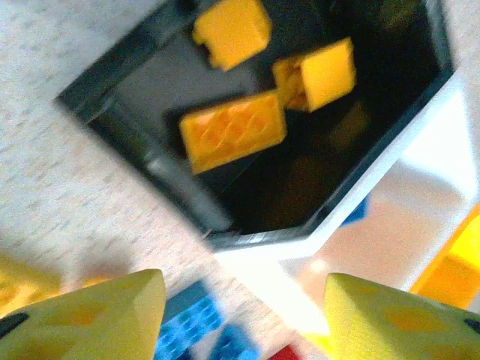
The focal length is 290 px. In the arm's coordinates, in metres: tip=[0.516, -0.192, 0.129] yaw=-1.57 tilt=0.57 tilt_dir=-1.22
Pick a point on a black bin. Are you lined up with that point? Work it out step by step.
Black bin: pixel (131, 94)
Where the gripper would land: (169, 207)
Offset right in the image ≈ -0.008 m
Offset up in the image ≈ 0.059 m
Image right, in the arm's axes = (cos(yaw), sin(yaw)) = (cos(-1.57), sin(-1.57)) = (0.001, -1.000)
Image up, in the arm's axes = (-sin(yaw), cos(yaw)) = (1.000, 0.001)
Move = offset right × image right + offset up × image up = -0.008 × (0.001, -1.000) + 0.059 × (1.000, 0.001) = (0.059, 0.008) m
Target = tip + move = (0.516, -0.192) + (0.059, 0.008) = (0.575, -0.184) m
Length of the move = √(0.059² + 0.008²) = 0.060 m
Lined up (within 0.02 m)? 0.060 ≥ 0.02, so no
